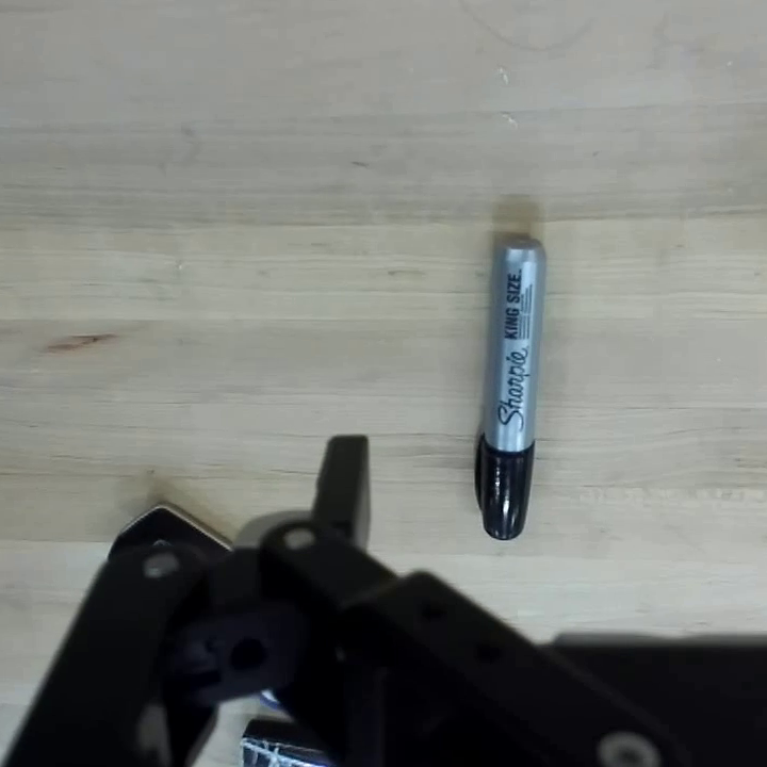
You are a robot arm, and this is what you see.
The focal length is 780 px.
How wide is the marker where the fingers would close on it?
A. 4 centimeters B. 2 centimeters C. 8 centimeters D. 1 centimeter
B
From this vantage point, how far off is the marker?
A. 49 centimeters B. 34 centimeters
B
